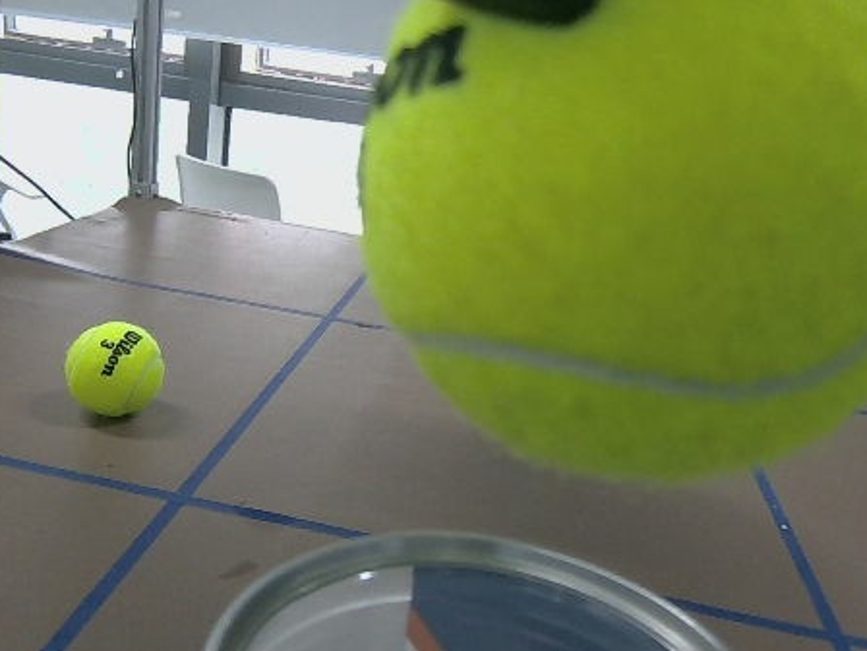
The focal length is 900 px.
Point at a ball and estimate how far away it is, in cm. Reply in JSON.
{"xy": [666, 221], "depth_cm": 9.0}
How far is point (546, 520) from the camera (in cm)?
60.4
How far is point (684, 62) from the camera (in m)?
0.088
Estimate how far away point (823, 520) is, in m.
0.655
